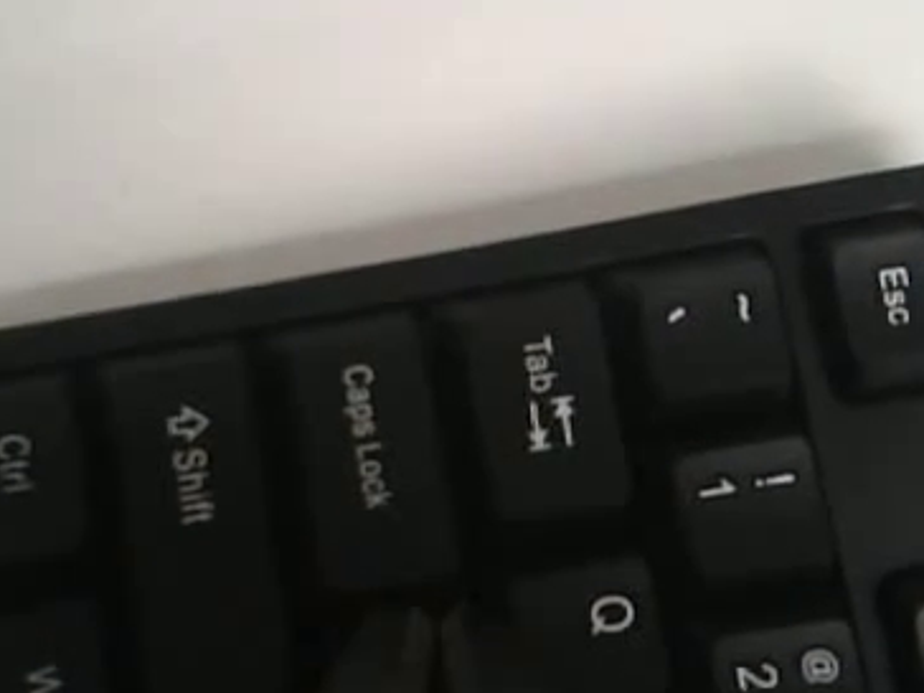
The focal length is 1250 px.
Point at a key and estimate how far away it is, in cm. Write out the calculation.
Location: (531, 351)
Endpoints: (518, 296), (562, 515)
Span in the image = √((562 - 518)² + (515 - 296)²) = 223 px
Physical span ≈ 2.4 cm
Depth = focal length × physical span / span in the image = 1250 × 2.4 / 223 = 13.5 cm
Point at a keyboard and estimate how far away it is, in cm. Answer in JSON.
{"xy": [762, 453], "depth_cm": 13.0}
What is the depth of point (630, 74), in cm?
15.6
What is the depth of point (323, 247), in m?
0.15
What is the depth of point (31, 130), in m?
0.15
